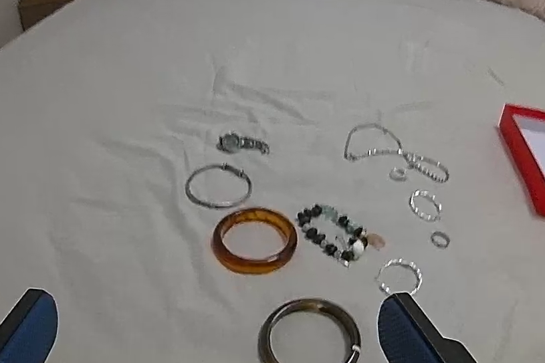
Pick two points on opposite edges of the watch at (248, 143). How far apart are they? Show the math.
Real size ≈ 5.7 cm
Endpoints: (218, 143), (266, 143)
Size in the image = 266 - 218 = 48 px
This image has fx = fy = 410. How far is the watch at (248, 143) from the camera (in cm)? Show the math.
Distance = focal length · real size / size in the image = 410 · 5.7 / 48 = 48.7 cm
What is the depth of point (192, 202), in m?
0.414
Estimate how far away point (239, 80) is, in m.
0.623
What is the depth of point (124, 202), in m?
0.416
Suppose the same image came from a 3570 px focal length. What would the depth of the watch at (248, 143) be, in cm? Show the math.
Distance = focal length · real size / size in the image = 3570 · 5.7 / 48 = 423.9 cm
